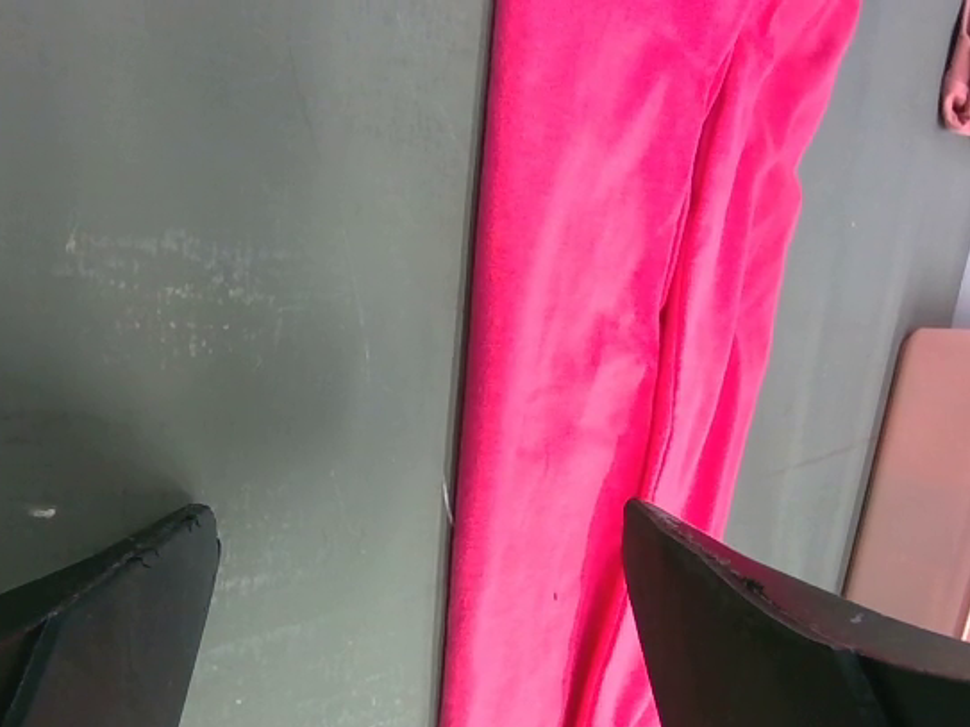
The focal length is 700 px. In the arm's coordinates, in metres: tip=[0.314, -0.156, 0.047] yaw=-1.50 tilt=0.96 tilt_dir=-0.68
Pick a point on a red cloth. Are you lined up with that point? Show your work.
Red cloth: at (649, 129)
Going straight down, the gripper lands at: (320, 485)
Offset right in the picture: about 0.122 m
Offset up in the picture: about 0.096 m
Picture right, in the arm's axes = (cos(yaw), sin(yaw)) = (cos(-1.50), sin(-1.50)) = (0.071, -0.997)
Picture up, in the arm's axes = (-sin(yaw), cos(yaw)) = (0.997, 0.071)
Move = offset right * picture right + offset up * picture up = 0.122 * (0.071, -0.997) + 0.096 * (0.997, 0.071) = (0.104, -0.115) m
Target = tip + move = (0.314, -0.156) + (0.104, -0.115) = (0.418, -0.271) m
Length of the move = sqrt(0.104^2 + (-0.115)^2) = 0.155 m
Lined up (within 0.02 m)? 0.155 >= 0.02, so no
